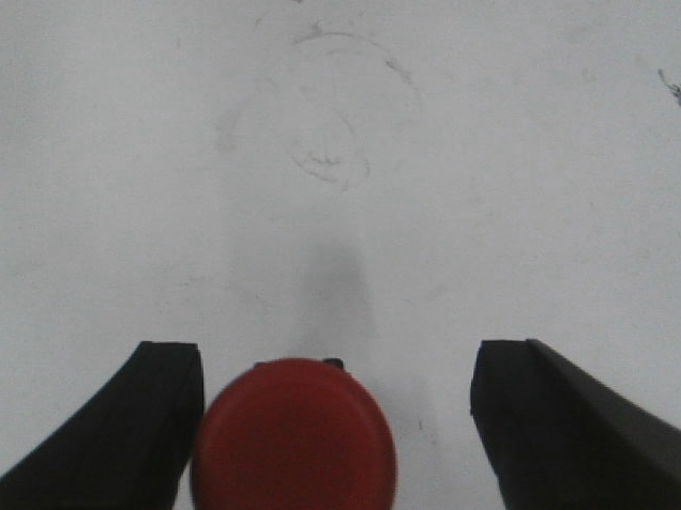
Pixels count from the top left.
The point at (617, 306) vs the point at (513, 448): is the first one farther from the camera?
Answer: yes
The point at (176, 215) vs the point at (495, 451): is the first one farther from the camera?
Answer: yes
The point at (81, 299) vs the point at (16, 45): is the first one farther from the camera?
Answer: no
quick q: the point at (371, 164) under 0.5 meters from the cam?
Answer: yes
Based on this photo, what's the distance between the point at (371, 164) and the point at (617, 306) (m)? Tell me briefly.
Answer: Looks like 0.100 meters.
